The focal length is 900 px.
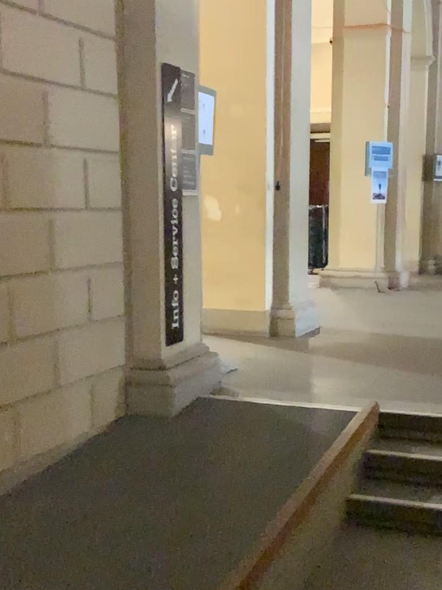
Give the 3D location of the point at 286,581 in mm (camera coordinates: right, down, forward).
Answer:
(248, 1088, 3368)

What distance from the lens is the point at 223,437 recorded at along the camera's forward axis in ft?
14.7

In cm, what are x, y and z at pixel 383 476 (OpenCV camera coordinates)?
(82, 91, 449)

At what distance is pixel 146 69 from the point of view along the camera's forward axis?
4989mm

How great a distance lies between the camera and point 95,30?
454cm

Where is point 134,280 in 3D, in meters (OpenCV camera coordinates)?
(-0.47, -0.08, 4.93)

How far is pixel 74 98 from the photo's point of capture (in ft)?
14.3

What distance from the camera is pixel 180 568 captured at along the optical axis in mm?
3130

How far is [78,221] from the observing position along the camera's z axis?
14.5ft

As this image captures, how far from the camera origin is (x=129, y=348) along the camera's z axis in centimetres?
492

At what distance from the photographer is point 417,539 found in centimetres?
401

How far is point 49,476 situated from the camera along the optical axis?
4.03m

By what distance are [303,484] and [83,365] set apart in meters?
1.37
